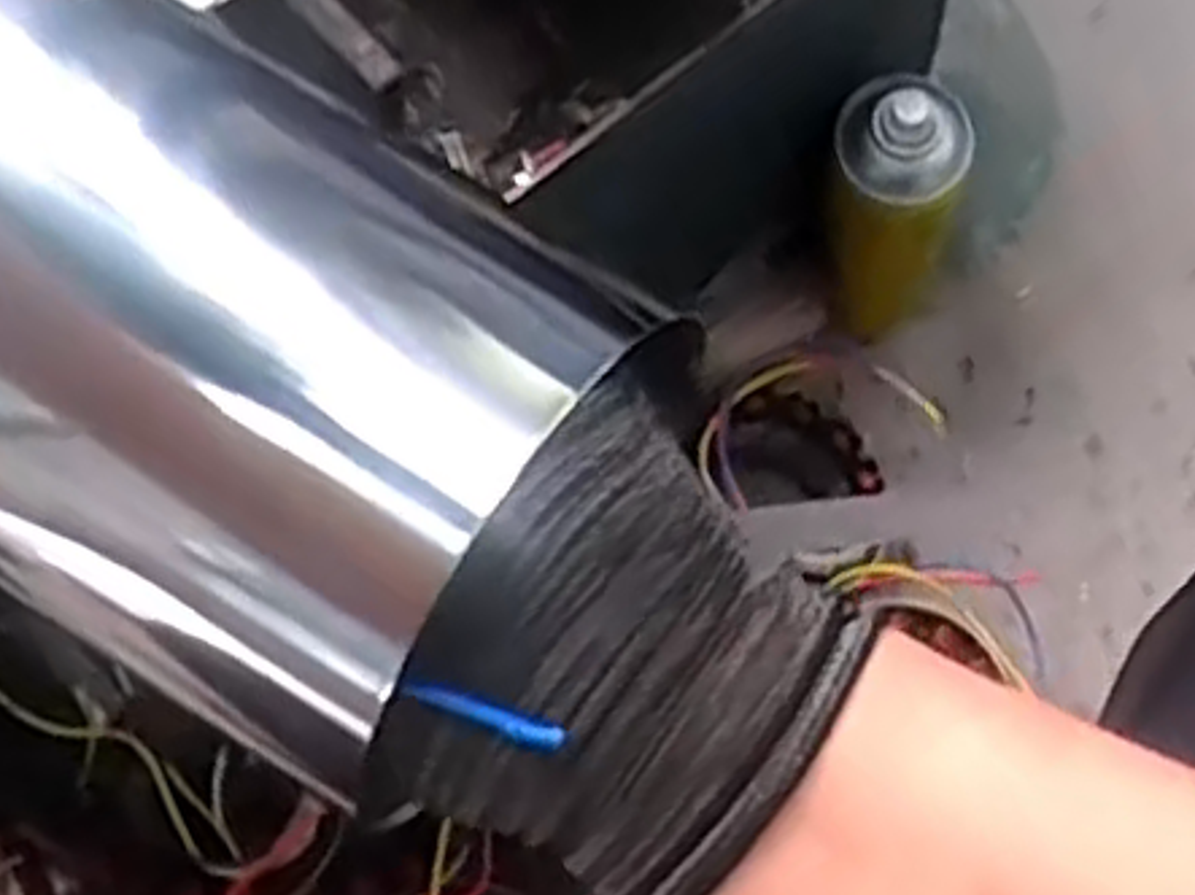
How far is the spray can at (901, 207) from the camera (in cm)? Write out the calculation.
Opposite edges: (904, 74), (876, 341)
Actual size ~ 13.2 cm
Apparent size = sqrt((904 - 876)**2 + (341 - 74)**2) = 268 px
Focal length ~ 1560 px
Distance = focal length * actual size / apparent size = 1560 * 13.2 / 268 = 76.8 cm
